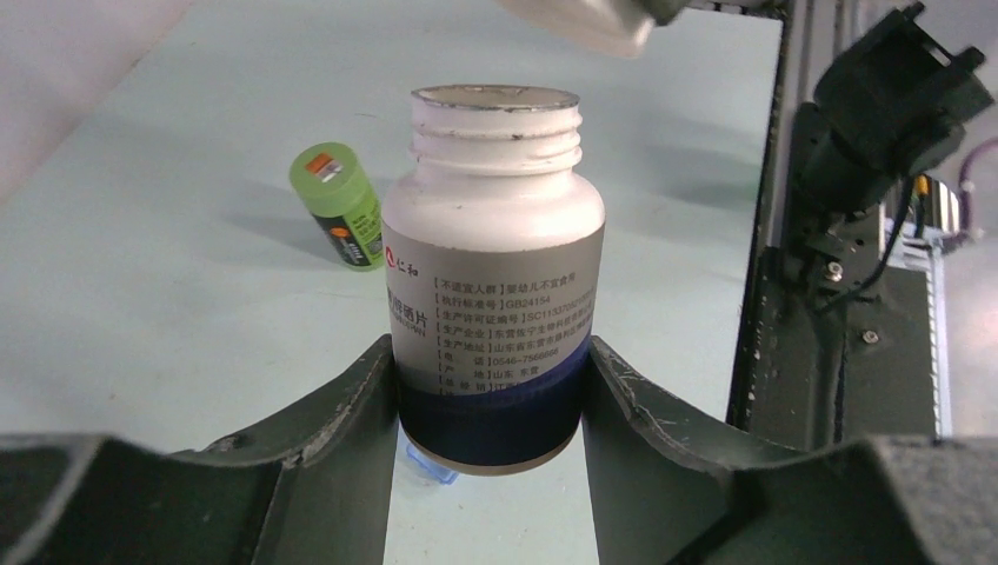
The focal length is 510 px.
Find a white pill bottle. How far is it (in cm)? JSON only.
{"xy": [493, 217], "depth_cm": 9.6}
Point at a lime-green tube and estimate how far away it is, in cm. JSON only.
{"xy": [331, 183], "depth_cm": 35.0}
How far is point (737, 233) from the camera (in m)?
0.428
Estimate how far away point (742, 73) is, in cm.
51.5
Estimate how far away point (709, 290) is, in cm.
40.5
